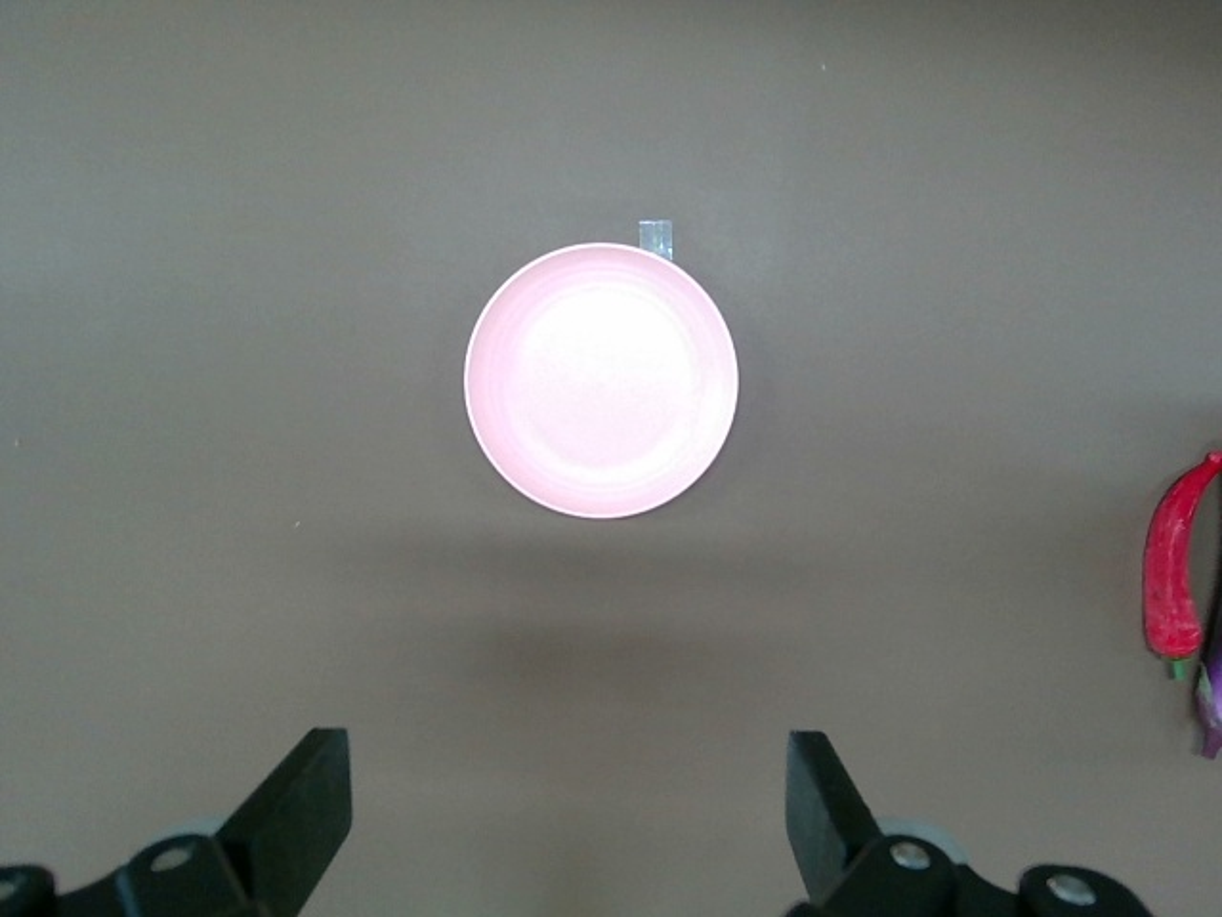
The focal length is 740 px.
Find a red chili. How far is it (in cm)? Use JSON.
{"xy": [1173, 625], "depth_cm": 55.7}
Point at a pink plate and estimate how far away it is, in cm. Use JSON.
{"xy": [600, 354], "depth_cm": 55.3}
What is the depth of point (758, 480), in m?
0.57
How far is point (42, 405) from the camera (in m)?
0.57
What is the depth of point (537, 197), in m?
0.54
